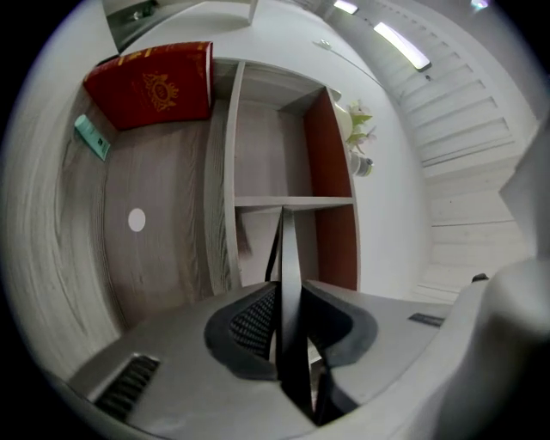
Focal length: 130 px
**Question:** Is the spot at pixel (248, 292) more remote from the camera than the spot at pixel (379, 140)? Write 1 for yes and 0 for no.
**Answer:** 0

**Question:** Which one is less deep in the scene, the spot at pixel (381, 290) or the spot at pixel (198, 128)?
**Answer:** Looks like the spot at pixel (198, 128).

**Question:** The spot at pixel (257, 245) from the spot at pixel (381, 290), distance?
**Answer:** I get 25.4 in.

